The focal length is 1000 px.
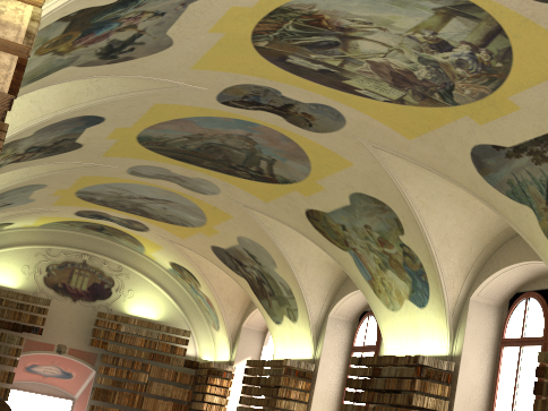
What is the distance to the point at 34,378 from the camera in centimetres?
3792

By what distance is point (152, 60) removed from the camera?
52.8ft

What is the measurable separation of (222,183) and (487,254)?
24.0ft

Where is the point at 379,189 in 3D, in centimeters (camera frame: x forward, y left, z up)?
(2085, -221, 33)

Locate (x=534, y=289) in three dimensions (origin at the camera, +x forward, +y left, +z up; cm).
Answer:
(2099, -553, -178)

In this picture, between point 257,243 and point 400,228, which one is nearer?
point 400,228

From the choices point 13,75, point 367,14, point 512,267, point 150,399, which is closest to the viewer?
point 13,75

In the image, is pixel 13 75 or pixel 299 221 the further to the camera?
pixel 299 221

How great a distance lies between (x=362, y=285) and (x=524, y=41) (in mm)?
12325

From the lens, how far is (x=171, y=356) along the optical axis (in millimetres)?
37390

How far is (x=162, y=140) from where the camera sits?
22.5 metres

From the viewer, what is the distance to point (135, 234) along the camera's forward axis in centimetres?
3505

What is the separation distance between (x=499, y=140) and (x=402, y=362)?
718 centimetres

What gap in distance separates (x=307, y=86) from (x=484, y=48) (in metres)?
4.11

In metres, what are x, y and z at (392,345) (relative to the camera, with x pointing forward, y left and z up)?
(24.36, -2.88, -3.40)

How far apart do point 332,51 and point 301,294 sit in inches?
552

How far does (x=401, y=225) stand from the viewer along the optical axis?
70.6 feet

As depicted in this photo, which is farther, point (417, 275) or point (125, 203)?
point (125, 203)

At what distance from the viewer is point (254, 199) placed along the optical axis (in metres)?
25.6

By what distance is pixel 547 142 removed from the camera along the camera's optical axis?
51.2 feet

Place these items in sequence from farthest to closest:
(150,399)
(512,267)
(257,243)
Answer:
1. (150,399)
2. (257,243)
3. (512,267)

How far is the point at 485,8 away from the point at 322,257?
15.5m

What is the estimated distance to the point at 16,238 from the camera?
3614 cm
